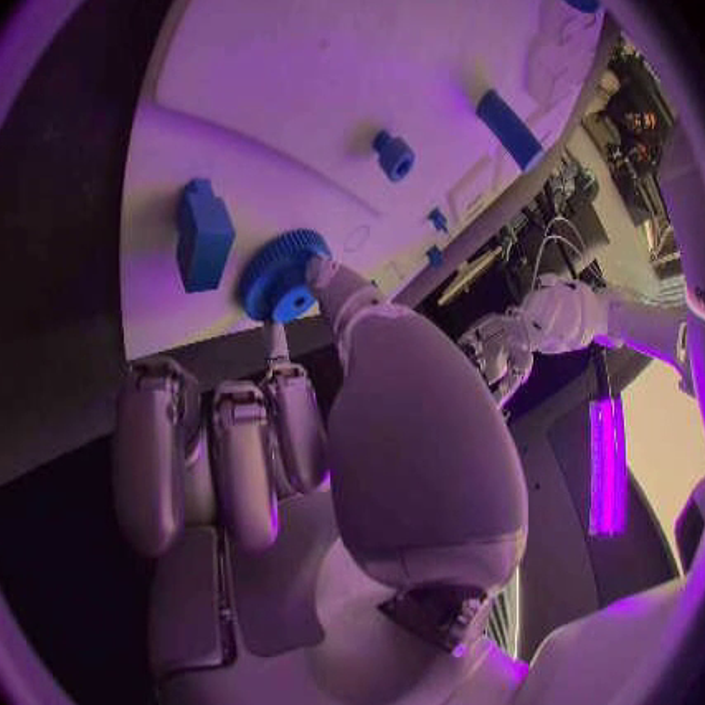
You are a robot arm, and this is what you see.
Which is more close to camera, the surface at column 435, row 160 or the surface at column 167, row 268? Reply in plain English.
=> Going with the surface at column 167, row 268.
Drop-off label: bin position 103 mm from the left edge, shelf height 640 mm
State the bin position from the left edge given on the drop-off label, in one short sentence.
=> The bin position is 103 mm from the left edge.
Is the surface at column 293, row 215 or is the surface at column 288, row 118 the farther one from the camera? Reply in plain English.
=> The surface at column 293, row 215 is farther.
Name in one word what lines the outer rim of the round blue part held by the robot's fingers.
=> Teeth
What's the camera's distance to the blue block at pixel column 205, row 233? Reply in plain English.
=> About 0.049 m from the camera.
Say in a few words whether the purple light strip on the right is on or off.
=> On, glowing brightly
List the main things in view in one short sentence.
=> A robot hand, a blue gear, several other blue parts, a pale tabletop and a glowing purple light are in view.
